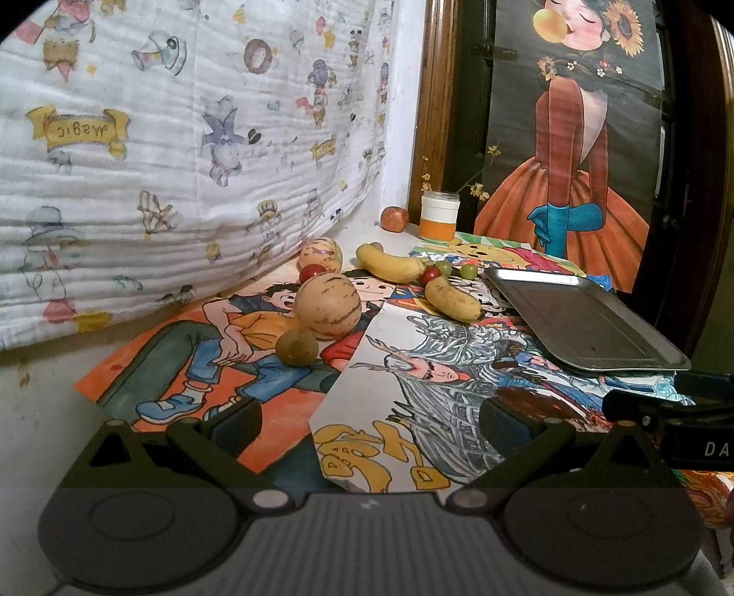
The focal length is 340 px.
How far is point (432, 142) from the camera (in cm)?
71.4
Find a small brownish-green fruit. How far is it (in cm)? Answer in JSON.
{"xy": [297, 347], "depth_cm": 21.9}
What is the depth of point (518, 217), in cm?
91.8
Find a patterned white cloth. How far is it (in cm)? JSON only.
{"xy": [161, 138], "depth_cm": 16.8}
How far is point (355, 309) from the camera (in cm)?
25.8
